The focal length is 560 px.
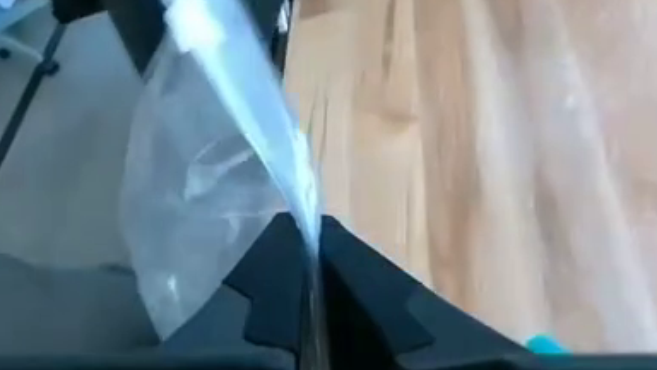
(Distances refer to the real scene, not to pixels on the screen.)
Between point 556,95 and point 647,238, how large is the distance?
0.10m

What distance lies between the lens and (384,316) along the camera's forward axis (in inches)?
2.72

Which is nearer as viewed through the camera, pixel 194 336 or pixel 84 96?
pixel 194 336

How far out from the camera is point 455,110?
1.126 ft

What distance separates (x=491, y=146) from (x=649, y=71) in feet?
0.30

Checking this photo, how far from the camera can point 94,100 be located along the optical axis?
1767 millimetres

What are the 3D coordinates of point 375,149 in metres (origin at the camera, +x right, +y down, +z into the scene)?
(0.028, -0.022, 0.346)

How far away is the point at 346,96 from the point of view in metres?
0.38

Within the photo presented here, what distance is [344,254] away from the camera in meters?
0.09

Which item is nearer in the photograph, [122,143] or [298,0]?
[298,0]

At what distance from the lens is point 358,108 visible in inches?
14.51

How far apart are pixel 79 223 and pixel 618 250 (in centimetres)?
144.8

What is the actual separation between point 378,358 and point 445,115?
0.29 m

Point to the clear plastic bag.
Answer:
(209, 175)

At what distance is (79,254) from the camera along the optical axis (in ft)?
4.60

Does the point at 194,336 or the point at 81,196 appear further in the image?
the point at 81,196

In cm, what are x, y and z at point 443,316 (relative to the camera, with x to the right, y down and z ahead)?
(1.3, 1.6, 7.0)

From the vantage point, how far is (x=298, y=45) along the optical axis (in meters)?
0.42
